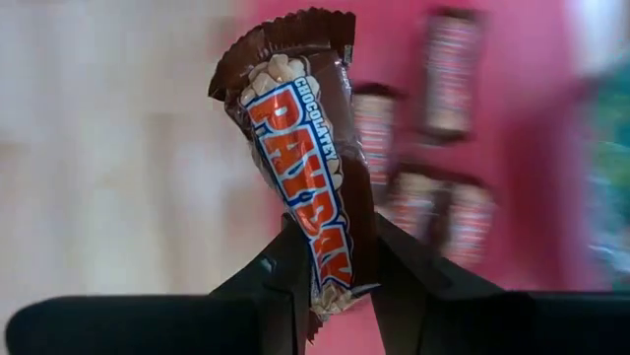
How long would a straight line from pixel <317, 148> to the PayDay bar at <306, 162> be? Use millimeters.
~4 millimeters
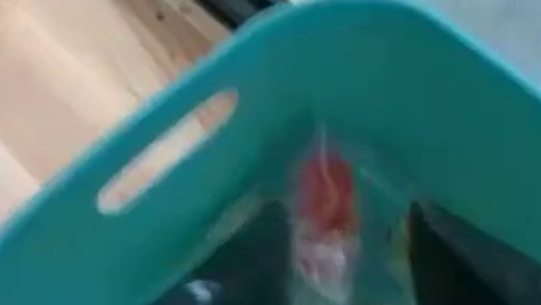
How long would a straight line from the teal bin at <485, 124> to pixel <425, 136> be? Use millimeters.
~26 millimeters
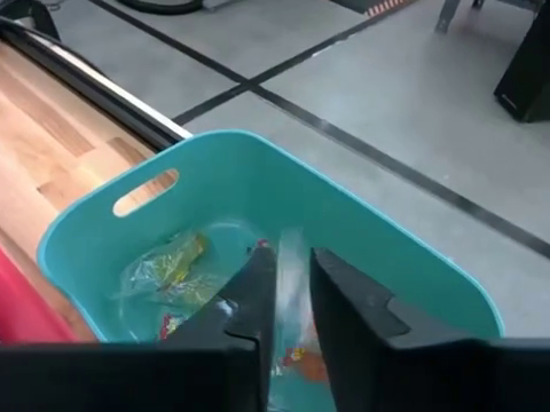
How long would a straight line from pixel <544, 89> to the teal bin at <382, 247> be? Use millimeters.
~2055 millimeters
